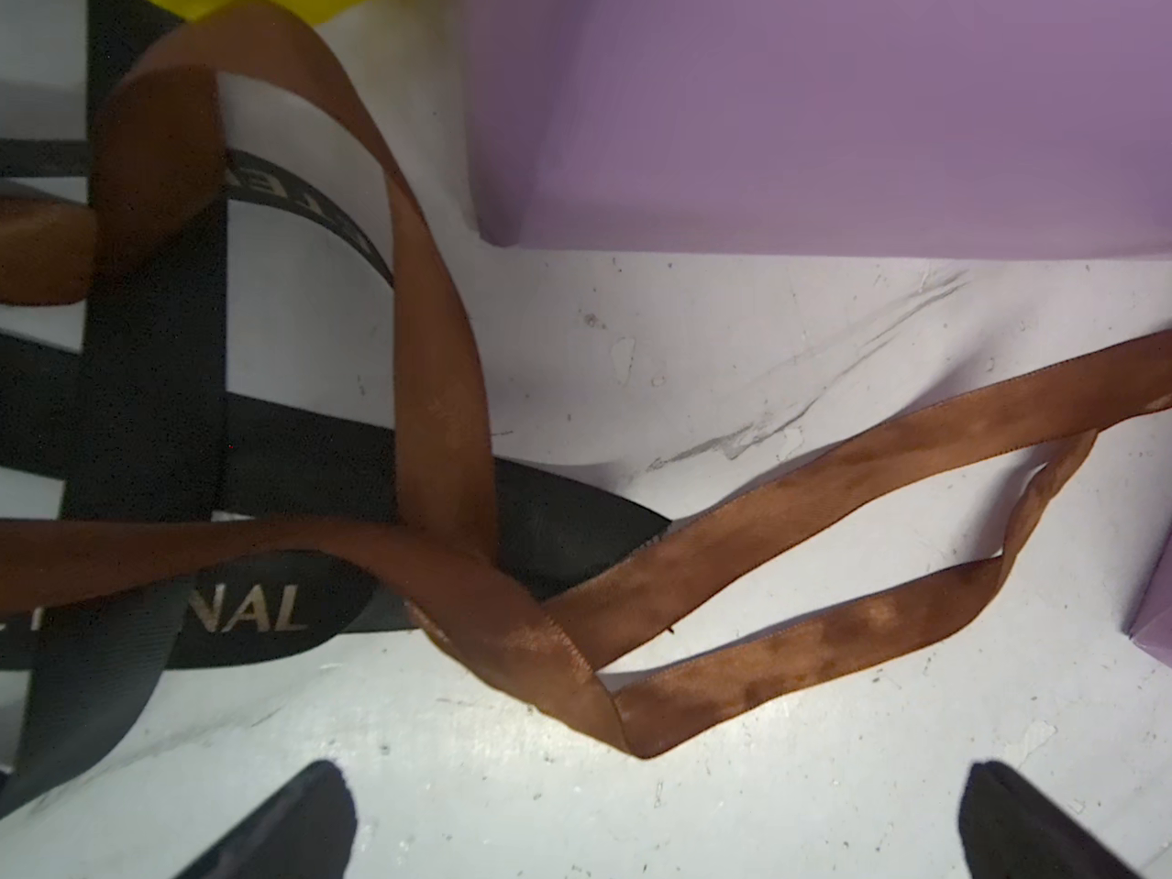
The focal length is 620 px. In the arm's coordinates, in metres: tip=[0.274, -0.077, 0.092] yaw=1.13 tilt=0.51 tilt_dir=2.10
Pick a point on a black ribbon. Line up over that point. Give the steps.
Black ribbon: at (143, 361)
Going straight down, the gripper lands at: (586, 641)
Gap right in the picture ≈ -0.093 m
Gap up in the picture ≈ 0.066 m
Picture right, in the arm's axes = (cos(yaw), sin(yaw)) = (cos(1.13), sin(1.13)) = (0.427, 0.904)
Picture up, in the arm's axes = (-sin(yaw), cos(yaw)) = (-0.904, 0.427)
Move = gap right × picture right + gap up × picture up = -0.093 × (0.427, 0.904) + 0.066 × (-0.904, 0.427) = (-0.099, -0.056) m
Goal = tip + move = (0.274, -0.077) + (-0.099, -0.056) = (0.175, -0.133) m
Length of the move = √((-0.099)² + (-0.056)²) = 0.114 m
Lined up before the move (within 0.02 m)? 0.114 ≥ 0.02, so no
